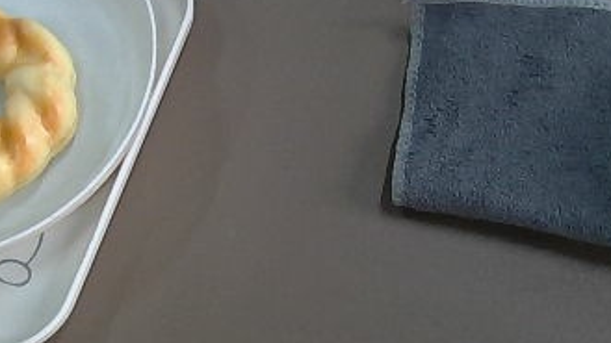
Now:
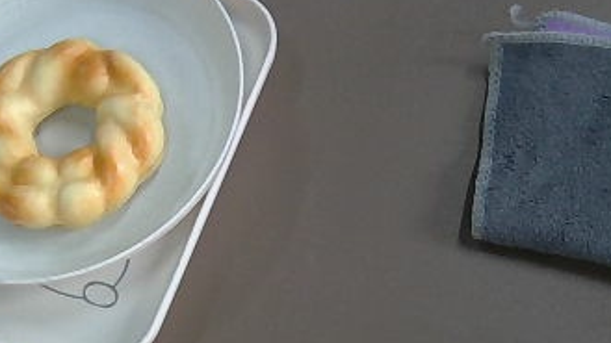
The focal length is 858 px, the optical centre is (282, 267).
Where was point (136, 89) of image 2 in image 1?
[45, 59]
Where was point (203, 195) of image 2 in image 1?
[116, 167]
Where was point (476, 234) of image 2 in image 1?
[397, 200]
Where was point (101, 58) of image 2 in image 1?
[9, 27]
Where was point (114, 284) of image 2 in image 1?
[27, 261]
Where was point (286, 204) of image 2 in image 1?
[205, 175]
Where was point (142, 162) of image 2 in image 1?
[52, 134]
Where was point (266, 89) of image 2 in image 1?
[184, 56]
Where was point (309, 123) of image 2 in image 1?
[227, 90]
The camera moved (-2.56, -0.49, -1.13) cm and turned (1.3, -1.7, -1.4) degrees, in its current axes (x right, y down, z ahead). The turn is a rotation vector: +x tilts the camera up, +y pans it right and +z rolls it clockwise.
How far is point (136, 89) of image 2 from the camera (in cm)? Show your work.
Match in image 1: (45, 59)
Lens distortion: small
Without the rotation = (45, 59) rotated by (-1.3, 1.7, 1.4) degrees = (78, 76)
Parallax in x = 78 − 136 = -58 px
Pixels from centre = 78 − 282 = -204 px
Depth = (focal length × move right − pixels from centre × move ahead) / parallax = (858 × (-2.56) − (-204) × (-1.13)) / (-58) = (-2196.48 − 230.52) / (-58) = -2427 / (-58) = 41.8 cm
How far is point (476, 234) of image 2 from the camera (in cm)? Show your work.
Match in image 1: (397, 200)
Lens distortion: small
Without the rotation = (397, 200) rotated by (-1.3, 1.7, 1.4) degrees = (424, 222)
Parallax in x = 424 − 476 = -52 px
Pixels from centre = 424 − 282 = 142 px
Depth = (focal length × move right − pixels from centre × move ahead) / parallax = (858 × (-2.56) − 142 × (-1.13)) / (-52) = (-2196.48 − (-160.46)) / (-52) = -2036.02 / (-52) = 39.2 cm
